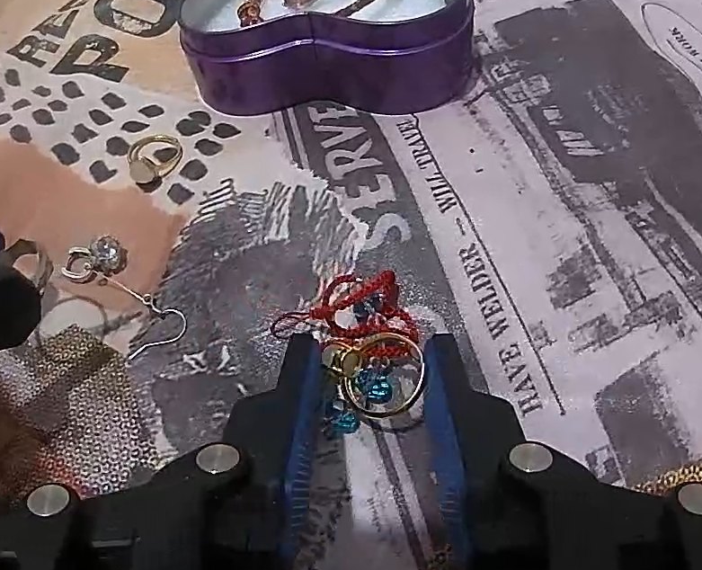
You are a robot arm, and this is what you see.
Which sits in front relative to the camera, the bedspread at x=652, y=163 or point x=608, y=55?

The bedspread at x=652, y=163.

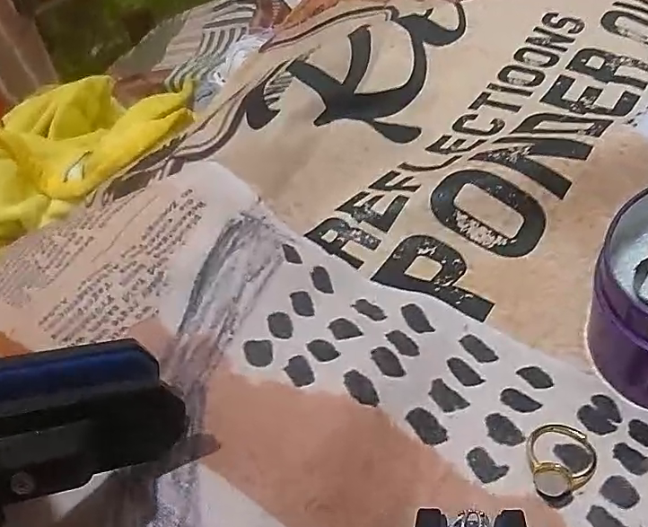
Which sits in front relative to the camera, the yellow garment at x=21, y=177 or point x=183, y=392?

Point x=183, y=392.

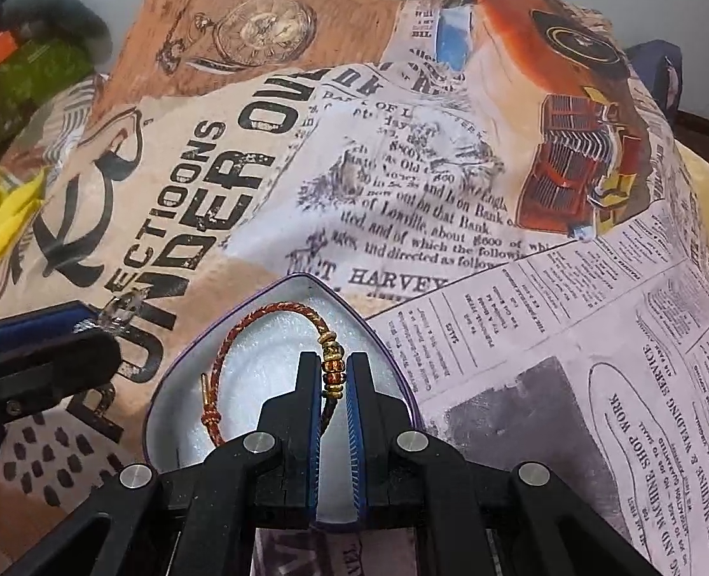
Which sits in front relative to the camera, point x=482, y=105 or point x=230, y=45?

Point x=482, y=105.

